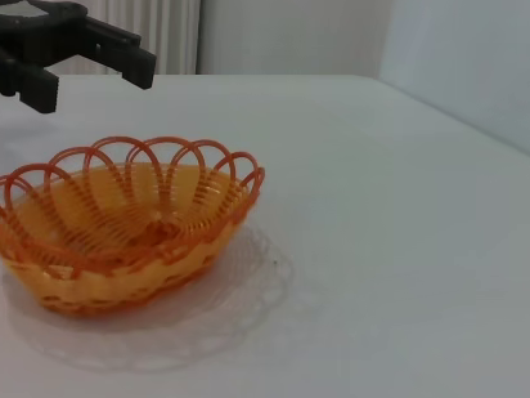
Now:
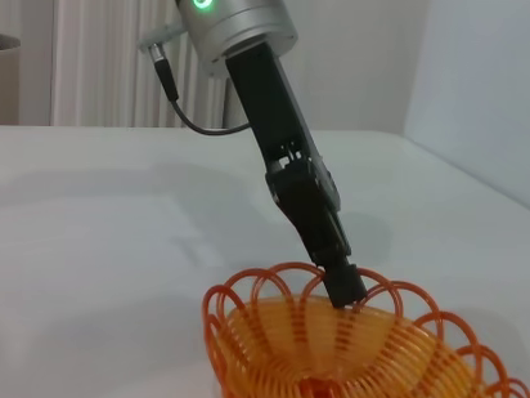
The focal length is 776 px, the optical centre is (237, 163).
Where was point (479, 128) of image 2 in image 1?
[452, 65]
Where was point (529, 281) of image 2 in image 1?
[501, 207]
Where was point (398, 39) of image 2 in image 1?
out of view
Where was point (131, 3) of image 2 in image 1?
out of view
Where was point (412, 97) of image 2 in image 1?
[386, 38]
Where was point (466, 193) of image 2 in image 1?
[440, 129]
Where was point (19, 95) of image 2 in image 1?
out of view
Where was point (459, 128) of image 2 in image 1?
[433, 66]
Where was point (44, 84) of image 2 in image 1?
hidden
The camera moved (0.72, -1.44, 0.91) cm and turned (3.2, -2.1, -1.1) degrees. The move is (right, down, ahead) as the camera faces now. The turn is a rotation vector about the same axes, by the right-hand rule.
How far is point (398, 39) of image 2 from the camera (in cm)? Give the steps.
In image 1: out of view, so can't triangulate
Depth ≈ 111.1 cm
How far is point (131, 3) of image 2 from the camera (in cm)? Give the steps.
In image 1: out of view, so can't triangulate
Depth ≈ 176.1 cm
